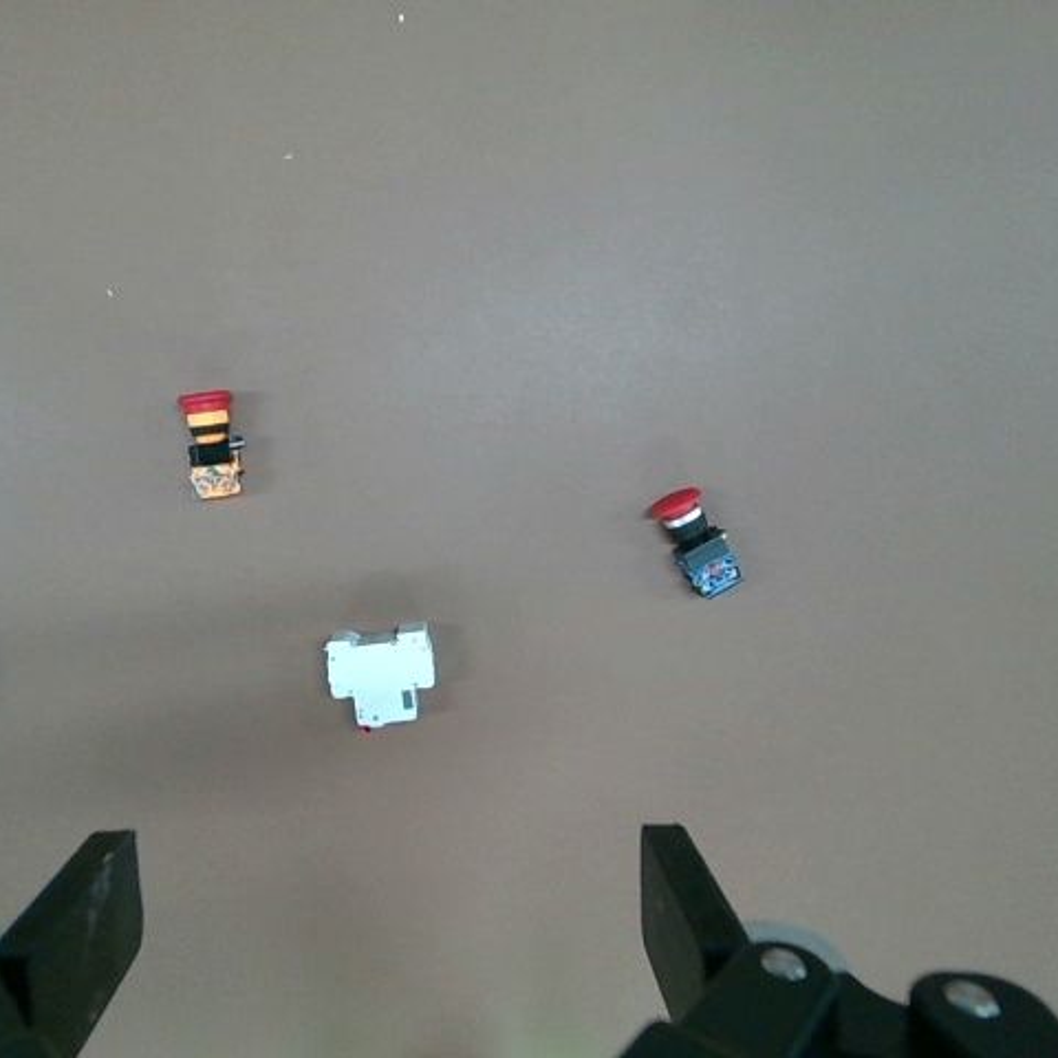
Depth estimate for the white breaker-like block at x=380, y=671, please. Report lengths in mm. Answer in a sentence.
The distance between the lens and the white breaker-like block at x=380, y=671 is 630 mm.
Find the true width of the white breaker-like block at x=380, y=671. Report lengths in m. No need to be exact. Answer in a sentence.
The true width of the white breaker-like block at x=380, y=671 is 0.08 m.
